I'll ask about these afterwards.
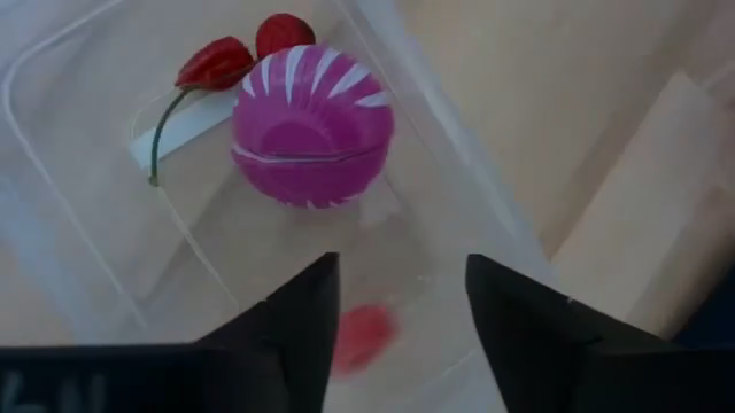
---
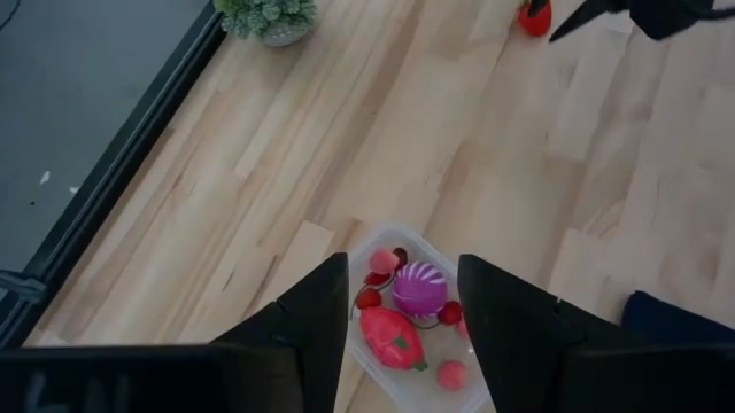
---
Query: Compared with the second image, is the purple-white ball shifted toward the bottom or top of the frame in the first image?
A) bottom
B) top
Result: B) top
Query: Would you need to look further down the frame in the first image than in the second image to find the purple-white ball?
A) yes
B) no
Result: B) no
